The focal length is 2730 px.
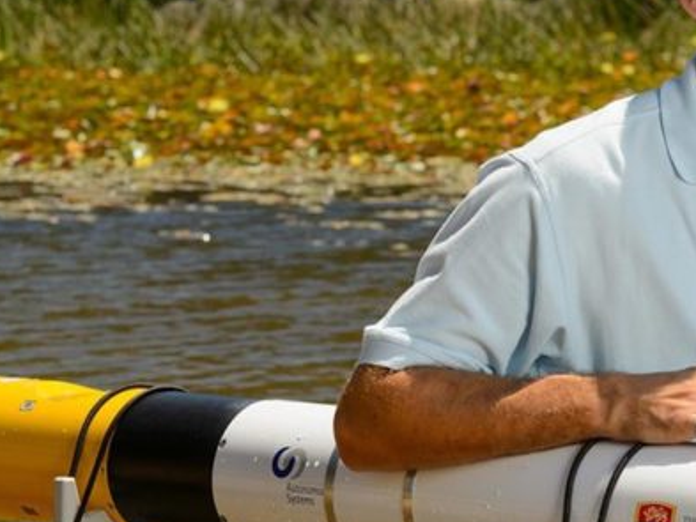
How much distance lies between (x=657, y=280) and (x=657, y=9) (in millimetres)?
16096

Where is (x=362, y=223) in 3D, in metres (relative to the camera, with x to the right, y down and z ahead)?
(0.07, -0.17, 12.53)

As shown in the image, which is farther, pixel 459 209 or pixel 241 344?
pixel 241 344

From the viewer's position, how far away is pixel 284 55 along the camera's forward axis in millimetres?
18907

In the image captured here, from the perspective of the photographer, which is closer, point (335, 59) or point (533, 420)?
point (533, 420)

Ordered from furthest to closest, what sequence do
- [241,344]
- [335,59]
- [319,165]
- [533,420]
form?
[335,59] → [319,165] → [241,344] → [533,420]

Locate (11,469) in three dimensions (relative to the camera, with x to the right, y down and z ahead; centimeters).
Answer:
(-54, 34, 448)

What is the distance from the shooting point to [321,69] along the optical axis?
59.4 ft

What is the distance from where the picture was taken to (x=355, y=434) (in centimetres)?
374

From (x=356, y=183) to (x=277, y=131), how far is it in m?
1.52

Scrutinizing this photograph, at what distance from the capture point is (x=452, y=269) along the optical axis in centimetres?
360

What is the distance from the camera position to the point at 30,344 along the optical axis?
9297 mm

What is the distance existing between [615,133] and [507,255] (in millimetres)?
229

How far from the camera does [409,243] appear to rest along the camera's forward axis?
38.6ft

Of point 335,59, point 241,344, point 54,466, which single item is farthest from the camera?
point 335,59

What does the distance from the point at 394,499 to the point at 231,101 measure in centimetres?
1270

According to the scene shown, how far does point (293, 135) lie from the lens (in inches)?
609

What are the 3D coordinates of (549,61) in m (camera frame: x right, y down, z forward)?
(1.30, -1.29, 17.49)

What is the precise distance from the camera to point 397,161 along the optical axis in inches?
579

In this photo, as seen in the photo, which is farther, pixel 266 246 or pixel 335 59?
pixel 335 59

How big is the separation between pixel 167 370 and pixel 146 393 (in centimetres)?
444

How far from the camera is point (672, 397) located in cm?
352

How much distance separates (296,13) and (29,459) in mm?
17693
